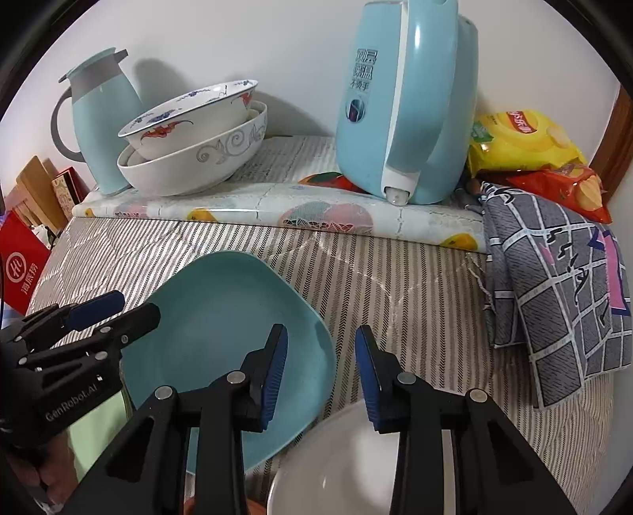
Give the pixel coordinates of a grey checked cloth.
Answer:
(562,285)

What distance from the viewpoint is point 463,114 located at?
0.501 ft

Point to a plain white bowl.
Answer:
(348, 464)

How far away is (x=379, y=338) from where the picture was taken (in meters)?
0.167

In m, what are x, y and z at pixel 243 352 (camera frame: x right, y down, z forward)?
(-0.054, 0.057, 0.156)

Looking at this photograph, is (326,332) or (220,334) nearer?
(326,332)

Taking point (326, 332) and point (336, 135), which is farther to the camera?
point (336, 135)

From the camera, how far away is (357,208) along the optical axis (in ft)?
0.643

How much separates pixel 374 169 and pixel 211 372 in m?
0.214

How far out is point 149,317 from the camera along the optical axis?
127mm

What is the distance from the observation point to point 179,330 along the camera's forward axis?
16.2cm

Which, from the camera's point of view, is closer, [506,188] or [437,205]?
[506,188]

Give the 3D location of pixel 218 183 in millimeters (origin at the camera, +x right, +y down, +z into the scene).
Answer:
(-114, -95, 238)

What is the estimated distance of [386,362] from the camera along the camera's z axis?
0.087 meters

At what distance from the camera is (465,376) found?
147 mm

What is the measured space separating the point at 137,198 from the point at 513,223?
0.398 metres

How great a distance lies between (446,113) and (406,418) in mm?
150

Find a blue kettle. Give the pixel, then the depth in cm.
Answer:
[408,103], 10.6 cm

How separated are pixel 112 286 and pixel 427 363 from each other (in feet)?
1.014

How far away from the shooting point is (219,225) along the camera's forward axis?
22.6cm
